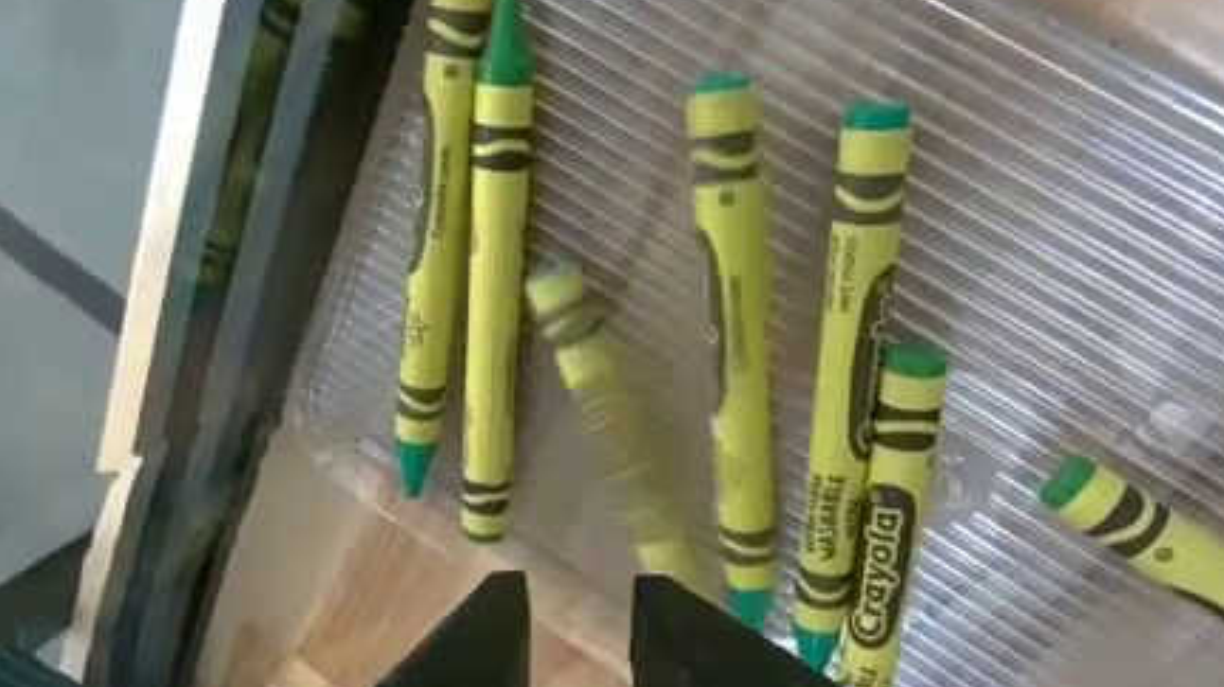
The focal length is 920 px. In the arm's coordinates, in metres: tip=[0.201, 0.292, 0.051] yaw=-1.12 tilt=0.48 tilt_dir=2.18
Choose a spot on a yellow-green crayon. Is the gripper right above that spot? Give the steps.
Yellow-green crayon: pixel (1106, 506)
Where the gripper would land: (705, 454)
Offset right in the picture ≈ 0.056 m
Offset up in the picture ≈ 0.005 m, after correcting for the viewing angle (in raw pixels, the point is below the landing spot)
Picture right, in the arm's axes = (cos(yaw), sin(yaw)) = (cos(-1.12), sin(-1.12)) = (0.436, -0.900)
Picture up, in the arm's axes = (-sin(yaw), cos(yaw)) = (0.900, 0.436)
Move = offset right * picture right + offset up * picture up = 0.056 * (0.436, -0.900) + 0.005 * (0.900, 0.436) = (0.029, -0.048) m
New position = tip + move = (0.201, 0.292) + (0.029, -0.048) = (0.230, 0.244) m
Length of the move = sqrt(0.029^2 + (-0.048)^2) = 0.056 m
Lined up (within 0.02 m)? 0.056 >= 0.02, so no
